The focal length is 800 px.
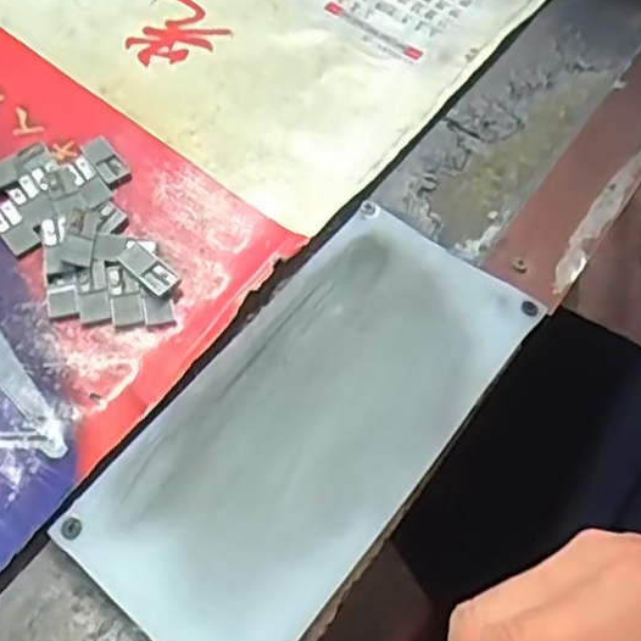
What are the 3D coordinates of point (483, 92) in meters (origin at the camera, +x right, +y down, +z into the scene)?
(0.085, -0.119, 0.414)

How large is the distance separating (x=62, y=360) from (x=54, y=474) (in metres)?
0.048

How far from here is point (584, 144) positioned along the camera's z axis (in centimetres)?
39.6

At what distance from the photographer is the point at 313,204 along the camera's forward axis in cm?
37.1

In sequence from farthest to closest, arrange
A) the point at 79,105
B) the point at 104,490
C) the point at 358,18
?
the point at 358,18
the point at 79,105
the point at 104,490

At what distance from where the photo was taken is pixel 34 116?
38.6 cm

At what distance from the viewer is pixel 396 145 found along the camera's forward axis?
38.8 cm

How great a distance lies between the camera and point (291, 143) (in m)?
0.388

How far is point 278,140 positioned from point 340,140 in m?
0.031

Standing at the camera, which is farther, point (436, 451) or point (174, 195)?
point (174, 195)

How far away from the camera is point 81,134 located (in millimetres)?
381

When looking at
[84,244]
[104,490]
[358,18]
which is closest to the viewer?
[104,490]

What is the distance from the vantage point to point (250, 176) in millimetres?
380

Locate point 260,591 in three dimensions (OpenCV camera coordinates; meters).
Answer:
(-0.022, 0.096, 0.290)

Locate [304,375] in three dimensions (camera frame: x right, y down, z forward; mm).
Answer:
(-7, 22, 331)

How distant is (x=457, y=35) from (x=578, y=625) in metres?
0.304

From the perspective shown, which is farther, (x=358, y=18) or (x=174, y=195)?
(x=358, y=18)

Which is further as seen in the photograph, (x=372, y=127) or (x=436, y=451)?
(x=372, y=127)

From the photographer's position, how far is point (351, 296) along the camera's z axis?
0.346 meters

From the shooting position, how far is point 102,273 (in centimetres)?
34.4

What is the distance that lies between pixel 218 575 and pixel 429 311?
0.455 ft

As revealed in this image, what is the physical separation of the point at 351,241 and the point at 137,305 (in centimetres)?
9.9

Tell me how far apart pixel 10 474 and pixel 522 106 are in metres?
0.302
